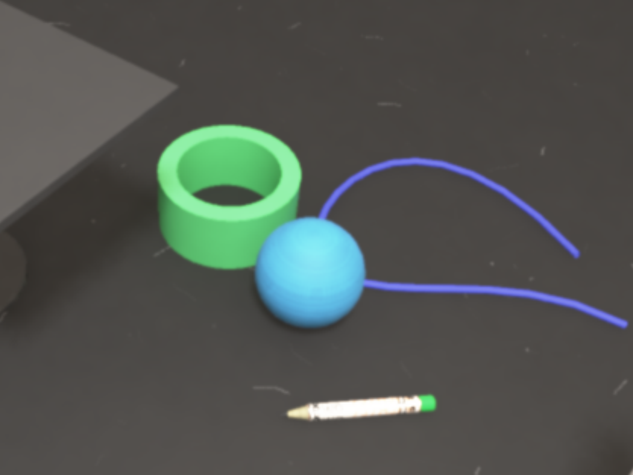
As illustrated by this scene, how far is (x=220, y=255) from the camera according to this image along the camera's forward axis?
2.173 feet

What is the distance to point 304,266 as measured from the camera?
592mm

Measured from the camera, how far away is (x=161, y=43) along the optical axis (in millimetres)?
860

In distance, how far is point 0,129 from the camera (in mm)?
465

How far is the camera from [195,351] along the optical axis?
618mm

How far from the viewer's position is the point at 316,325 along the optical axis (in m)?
0.615

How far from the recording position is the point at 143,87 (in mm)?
500

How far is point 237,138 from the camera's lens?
701mm

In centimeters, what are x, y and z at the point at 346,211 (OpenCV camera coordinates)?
(2.3, -2.0, 72.5)

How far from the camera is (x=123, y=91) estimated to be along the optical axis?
1.626ft
